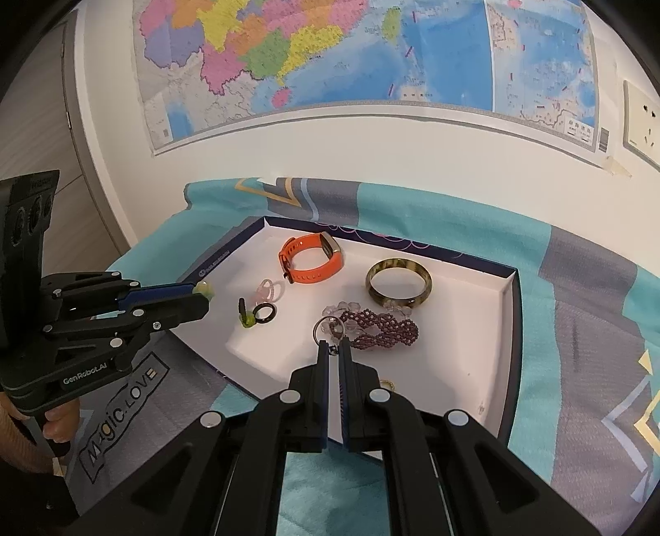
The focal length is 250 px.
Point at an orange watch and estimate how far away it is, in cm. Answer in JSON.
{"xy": [321, 240], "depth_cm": 27.1}
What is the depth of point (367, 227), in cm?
33.3
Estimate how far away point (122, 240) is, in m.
1.025
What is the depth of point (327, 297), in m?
0.229
